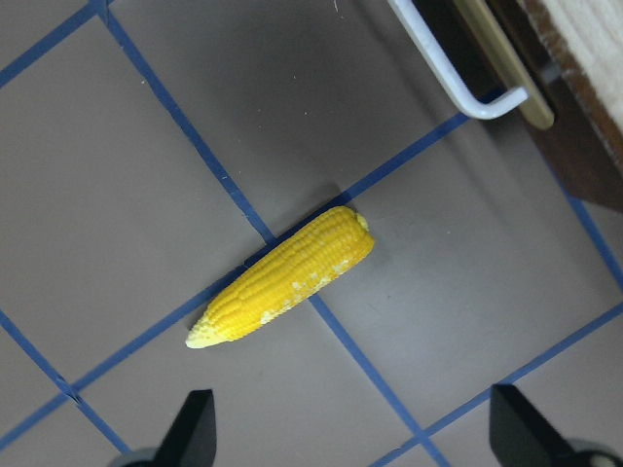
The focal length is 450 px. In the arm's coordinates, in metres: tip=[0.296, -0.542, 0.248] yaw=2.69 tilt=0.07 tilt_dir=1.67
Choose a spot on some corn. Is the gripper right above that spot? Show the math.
Corn: pixel (334, 242)
Going straight down, the gripper lands at: (322, 266)
Error right in the picture ~ 0.010 m
Error up in the picture ~ 0.019 m
Picture right, in the arm's axes = (cos(yaw), sin(yaw)) = (cos(2.69), sin(2.69)) = (-0.900, 0.436)
Picture up, in the arm's axes = (-sin(yaw), cos(yaw)) = (-0.436, -0.900)
Move = error right * picture right + error up * picture up = 0.010 * (-0.900, 0.436) + 0.019 * (-0.436, -0.900) = (-0.017, -0.013) m
New position = tip + move = (0.296, -0.542) + (-0.017, -0.013) = (0.279, -0.555) m
Distance to move = sqrt((-0.017)**2 + (-0.013)**2) = 0.021 m
Lined up (within 0.02 m)? 0.021 >= 0.02, so no
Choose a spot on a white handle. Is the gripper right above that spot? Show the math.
White handle: pixel (479, 112)
Going straight down, the gripper lands at: (322, 266)
Error right in the picture ~ 0.080 m
Error up in the picture ~ 0.107 m
Picture right, in the arm's axes = (cos(yaw), sin(yaw)) = (cos(2.69), sin(2.69)) = (-0.900, 0.436)
Picture up, in the arm's axes = (-sin(yaw), cos(yaw)) = (-0.436, -0.900)
Move = error right * picture right + error up * picture up = 0.080 * (-0.900, 0.436) + 0.107 * (-0.436, -0.900) = (-0.119, -0.061) m
New position = tip + move = (0.296, -0.542) + (-0.119, -0.061) = (0.177, -0.603) m
Distance to move = sqrt((-0.119)**2 + (-0.061)**2) = 0.134 m
Lined up (within 0.02 m)? 0.134 >= 0.02, so no
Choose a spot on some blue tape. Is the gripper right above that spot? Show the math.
Blue tape: pixel (81, 15)
Going straight down, the gripper lands at: (322, 266)
Error right in the picture ~ -0.186 m
Error up in the picture ~ 0.201 m
Picture right, in the arm's axes = (cos(yaw), sin(yaw)) = (cos(2.69), sin(2.69)) = (-0.900, 0.436)
Picture up, in the arm's axes = (-sin(yaw), cos(yaw)) = (-0.436, -0.900)
Move = error right * picture right + error up * picture up = -0.186 * (-0.900, 0.436) + 0.201 * (-0.436, -0.900) = (0.080, -0.262) m
New position = tip + move = (0.296, -0.542) + (0.080, -0.262) = (0.376, -0.804) m
Distance to move = sqrt(0.080**2 + (-0.262)**2) = 0.274 m
Lined up (within 0.02 m)? 0.274 >= 0.02, so no
